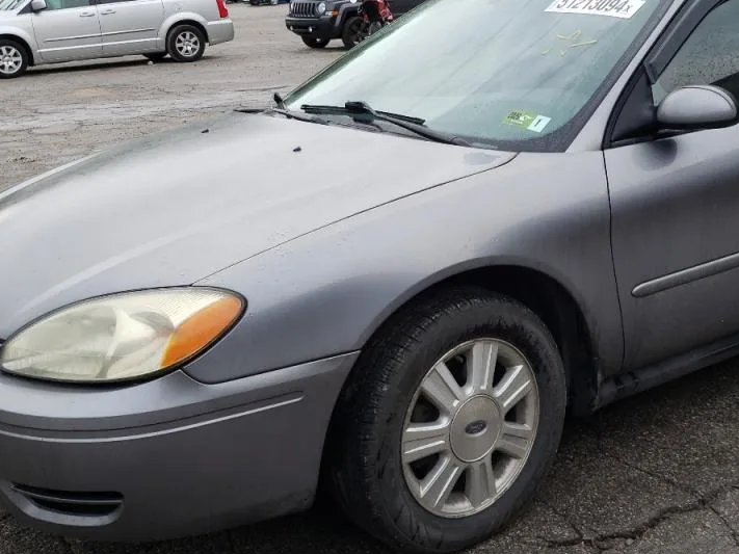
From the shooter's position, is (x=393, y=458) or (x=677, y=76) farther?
(x=677, y=76)

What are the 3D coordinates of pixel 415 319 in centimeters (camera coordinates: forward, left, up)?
(257, -11, -10)

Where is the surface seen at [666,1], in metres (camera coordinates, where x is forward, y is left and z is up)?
(3.16, -0.92, 0.86)

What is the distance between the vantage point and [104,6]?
1802cm

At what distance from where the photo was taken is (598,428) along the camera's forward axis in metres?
3.42

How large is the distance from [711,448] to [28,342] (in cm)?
203

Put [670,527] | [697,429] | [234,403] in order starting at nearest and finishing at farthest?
[234,403] < [670,527] < [697,429]

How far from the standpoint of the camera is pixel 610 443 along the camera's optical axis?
3.32 m

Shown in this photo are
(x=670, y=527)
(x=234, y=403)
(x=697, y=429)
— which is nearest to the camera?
(x=234, y=403)

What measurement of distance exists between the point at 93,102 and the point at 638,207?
38.4 feet

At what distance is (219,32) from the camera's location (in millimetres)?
19248

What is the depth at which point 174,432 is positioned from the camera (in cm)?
233

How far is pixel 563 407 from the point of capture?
2877 mm

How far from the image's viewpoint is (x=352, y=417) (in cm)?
251

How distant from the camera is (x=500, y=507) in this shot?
2.79 m

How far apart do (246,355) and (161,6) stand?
56.6 feet

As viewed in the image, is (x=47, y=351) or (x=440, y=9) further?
(x=440, y=9)

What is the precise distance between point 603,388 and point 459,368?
1.77 ft

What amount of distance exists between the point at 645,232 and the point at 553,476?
0.80 metres

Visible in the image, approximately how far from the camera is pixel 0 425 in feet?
7.92

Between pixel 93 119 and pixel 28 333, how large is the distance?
32.5 ft

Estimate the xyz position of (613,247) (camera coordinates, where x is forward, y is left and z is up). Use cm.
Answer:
(287, -68, 8)

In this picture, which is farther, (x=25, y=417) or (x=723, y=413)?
(x=723, y=413)
